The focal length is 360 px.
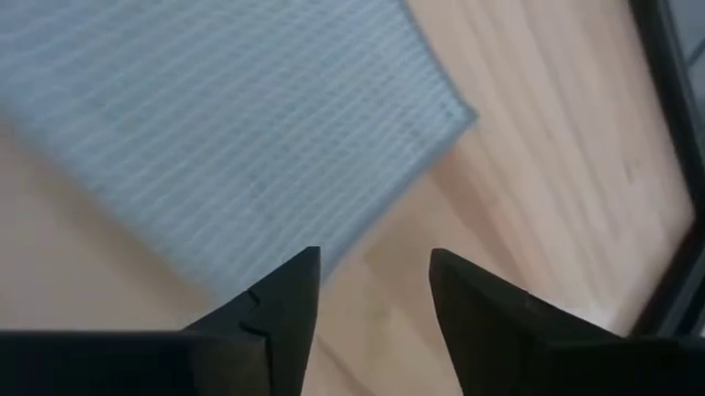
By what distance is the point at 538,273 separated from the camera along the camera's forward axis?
0.28 metres

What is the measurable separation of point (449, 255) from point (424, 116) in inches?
5.44

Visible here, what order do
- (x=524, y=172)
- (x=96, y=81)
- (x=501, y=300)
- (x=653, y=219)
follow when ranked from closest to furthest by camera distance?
1. (x=501, y=300)
2. (x=96, y=81)
3. (x=524, y=172)
4. (x=653, y=219)

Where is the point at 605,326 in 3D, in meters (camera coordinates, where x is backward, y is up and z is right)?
(-0.328, -0.115, 0.236)

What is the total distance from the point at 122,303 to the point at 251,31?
135 mm

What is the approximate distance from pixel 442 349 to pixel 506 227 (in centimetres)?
9.8

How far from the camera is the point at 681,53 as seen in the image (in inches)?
12.84

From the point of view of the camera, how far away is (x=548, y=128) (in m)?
0.28

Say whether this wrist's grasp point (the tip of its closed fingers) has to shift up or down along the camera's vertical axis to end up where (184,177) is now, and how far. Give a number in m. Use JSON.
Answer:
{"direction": "up", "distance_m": 0.029}

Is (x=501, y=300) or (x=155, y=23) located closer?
(x=501, y=300)

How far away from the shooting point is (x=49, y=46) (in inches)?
5.32

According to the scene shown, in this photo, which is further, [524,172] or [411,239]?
[524,172]

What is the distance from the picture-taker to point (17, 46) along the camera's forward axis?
131 millimetres

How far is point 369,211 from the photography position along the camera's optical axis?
20.5 centimetres

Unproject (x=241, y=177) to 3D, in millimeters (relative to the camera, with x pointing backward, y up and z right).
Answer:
(-171, 11, -51)

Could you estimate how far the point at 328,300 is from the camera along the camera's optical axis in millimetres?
196

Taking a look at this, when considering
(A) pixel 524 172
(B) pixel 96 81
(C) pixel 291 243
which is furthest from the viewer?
(A) pixel 524 172

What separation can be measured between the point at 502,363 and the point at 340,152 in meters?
0.14

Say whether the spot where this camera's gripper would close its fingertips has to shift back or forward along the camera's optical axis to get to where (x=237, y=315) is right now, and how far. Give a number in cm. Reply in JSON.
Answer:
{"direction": "back", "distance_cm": 4.5}

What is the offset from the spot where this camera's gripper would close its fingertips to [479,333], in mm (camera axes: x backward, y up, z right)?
(32, -10, 18)

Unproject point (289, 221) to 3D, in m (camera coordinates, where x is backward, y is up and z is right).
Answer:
(-0.183, -0.010, -0.030)

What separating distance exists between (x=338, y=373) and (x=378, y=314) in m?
0.04

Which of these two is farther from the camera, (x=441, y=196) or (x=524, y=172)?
(x=524, y=172)

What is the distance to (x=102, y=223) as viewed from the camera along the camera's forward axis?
14.6 cm

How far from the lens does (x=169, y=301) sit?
159mm

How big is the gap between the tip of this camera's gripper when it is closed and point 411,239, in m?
0.11

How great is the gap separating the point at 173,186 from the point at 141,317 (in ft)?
0.19
